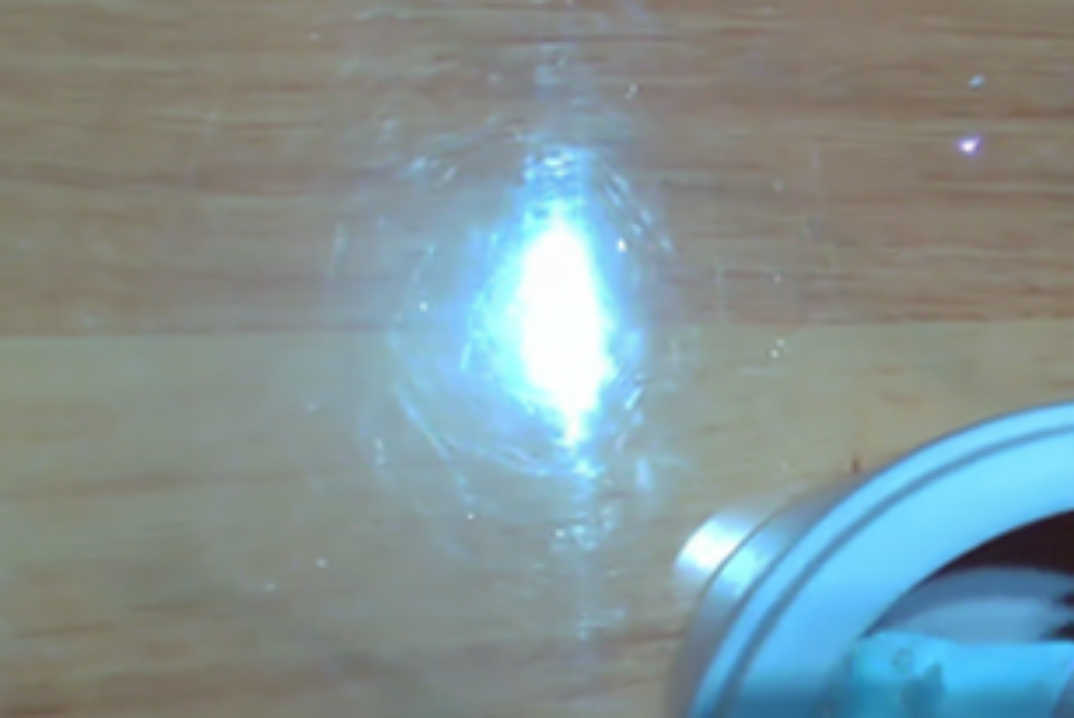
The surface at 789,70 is 0 mm above the work surface.
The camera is 355 mm above the work surface.
